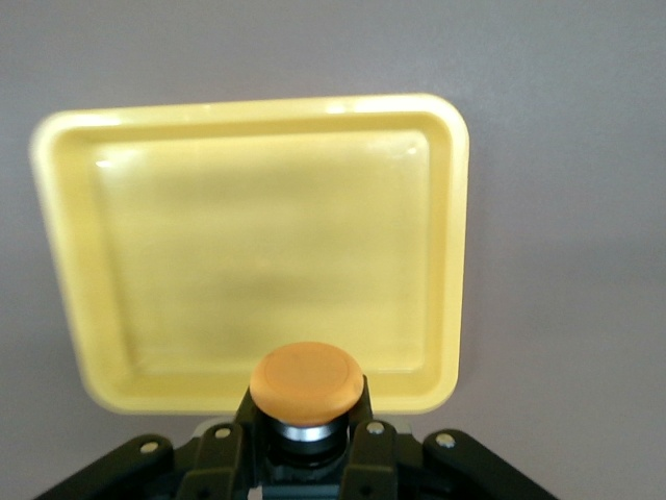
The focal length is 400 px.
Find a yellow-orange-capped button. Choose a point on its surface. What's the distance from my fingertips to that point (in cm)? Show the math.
Where the fingertips would meet: pixel (308, 398), depth ~ 16.4 cm
Yellow-orange-capped button: pixel (306, 382), depth ~ 13.0 cm
Ahead = object depth - fingertip depth = 13.0 - 16.4 = -3.4 cm
Right of the fingertips ~ 0.1 cm
Down from the fingertips ~ -1.7 cm
Straight-line distance = sqrt(ahead**2 + right**2 + down**2) = sqrt((-3.4)**2 + 0.1**2 + (-1.7)**2) = 3.8 cm
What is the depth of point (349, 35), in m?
0.295
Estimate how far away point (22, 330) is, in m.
0.379
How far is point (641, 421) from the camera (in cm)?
36.8
